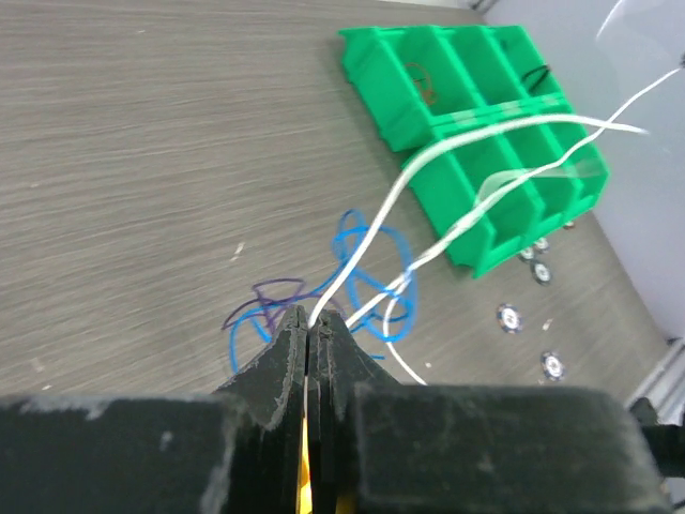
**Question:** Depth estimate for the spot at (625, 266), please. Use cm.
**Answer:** 84.2

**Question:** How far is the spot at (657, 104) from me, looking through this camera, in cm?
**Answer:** 77.4

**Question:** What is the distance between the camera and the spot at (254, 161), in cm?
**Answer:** 48.8

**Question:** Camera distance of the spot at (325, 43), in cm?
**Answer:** 62.1

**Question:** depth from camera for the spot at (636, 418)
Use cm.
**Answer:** 66.7

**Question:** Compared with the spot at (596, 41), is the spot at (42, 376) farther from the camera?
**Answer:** no

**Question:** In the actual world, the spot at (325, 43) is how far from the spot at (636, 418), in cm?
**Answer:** 67.9

